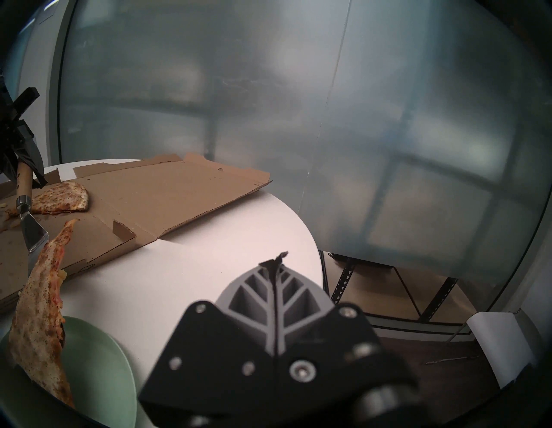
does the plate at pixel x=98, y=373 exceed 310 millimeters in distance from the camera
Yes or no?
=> No.
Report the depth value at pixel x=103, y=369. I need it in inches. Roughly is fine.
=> 6 inches.
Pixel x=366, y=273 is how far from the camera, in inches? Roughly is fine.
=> 61 inches.
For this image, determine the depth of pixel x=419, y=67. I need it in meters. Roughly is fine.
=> 0.63 meters.
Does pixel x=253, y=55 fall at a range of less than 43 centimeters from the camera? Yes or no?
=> No.
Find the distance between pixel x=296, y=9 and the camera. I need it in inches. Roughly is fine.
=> 24 inches.
